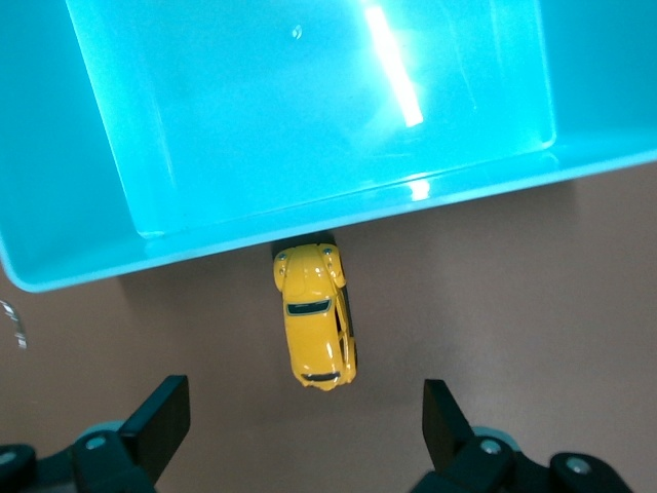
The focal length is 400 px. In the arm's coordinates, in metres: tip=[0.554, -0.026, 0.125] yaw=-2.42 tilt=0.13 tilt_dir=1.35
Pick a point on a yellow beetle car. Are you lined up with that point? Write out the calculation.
Yellow beetle car: at (309, 276)
Where the gripper would land: (332, 320)
Gap right in the picture ≈ -0.016 m
Gap up in the picture ≈ 0.027 m
Picture right, in the arm's axes = (cos(yaw), sin(yaw)) = (cos(-2.42), sin(-2.42)) = (-0.751, -0.661)
Picture up, in the arm's axes = (-sin(yaw), cos(yaw)) = (0.661, -0.751)
Move = gap right × picture right + gap up × picture up = -0.016 × (-0.751, -0.661) + 0.027 × (0.661, -0.751) = (0.030, -0.010) m
New position = tip + move = (0.554, -0.026) + (0.030, -0.010) = (0.584, -0.036) m
Length of the move = √(0.030² + (-0.010)²) = 0.032 m
Lined up (within 0.02 m)? 0.032 ≥ 0.02, so no
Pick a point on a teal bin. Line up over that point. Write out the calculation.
Teal bin: at (175, 130)
Where the gripper would land: (332, 320)
Gap right in the picture ≈ -0.114 m
Gap up in the picture ≈ 0.128 m
Picture right, in the arm's axes = (cos(yaw), sin(yaw)) = (cos(-2.42), sin(-2.42)) = (-0.751, -0.661)
Picture up, in the arm's axes = (-sin(yaw), cos(yaw)) = (0.661, -0.751)
Move = gap right × picture right + gap up × picture up = -0.114 × (-0.751, -0.661) + 0.128 × (0.661, -0.751) = (0.170, -0.021) m
New position = tip + move = (0.554, -0.026) + (0.170, -0.021) = (0.724, -0.047) m
Length of the move = √(0.170² + (-0.021)²) = 0.171 m
Already lined up (within 0.02 m)? 0.171 ≥ 0.02, so no
